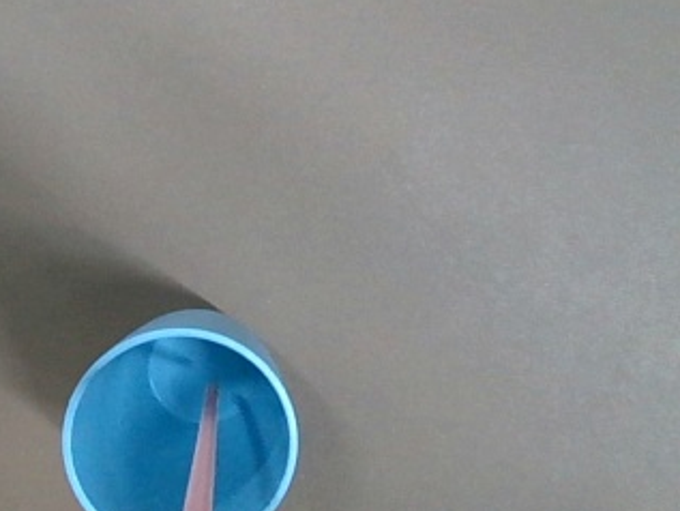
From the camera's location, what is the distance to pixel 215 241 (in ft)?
1.200

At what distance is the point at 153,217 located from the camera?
1.189 feet

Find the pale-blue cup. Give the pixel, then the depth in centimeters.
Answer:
[176,447], 35.1 centimeters

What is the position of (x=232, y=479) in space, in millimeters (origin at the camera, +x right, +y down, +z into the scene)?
(-42, 87, 319)

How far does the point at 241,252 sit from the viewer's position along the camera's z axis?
36.8 cm

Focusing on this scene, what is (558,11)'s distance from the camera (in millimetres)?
370

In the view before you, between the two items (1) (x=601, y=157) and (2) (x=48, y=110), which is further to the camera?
(1) (x=601, y=157)

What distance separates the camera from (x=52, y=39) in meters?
0.351

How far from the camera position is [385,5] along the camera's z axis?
1.191 ft

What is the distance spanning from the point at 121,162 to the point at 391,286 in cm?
13.2

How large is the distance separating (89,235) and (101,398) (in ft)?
0.285

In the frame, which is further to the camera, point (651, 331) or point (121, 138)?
point (651, 331)

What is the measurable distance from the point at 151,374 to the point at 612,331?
208 mm

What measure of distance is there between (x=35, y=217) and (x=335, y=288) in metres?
0.138

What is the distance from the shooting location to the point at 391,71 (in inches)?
14.41

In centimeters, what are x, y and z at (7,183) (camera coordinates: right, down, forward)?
(-14.8, -3.2, 35.5)

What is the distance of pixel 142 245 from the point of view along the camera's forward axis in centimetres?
36.3
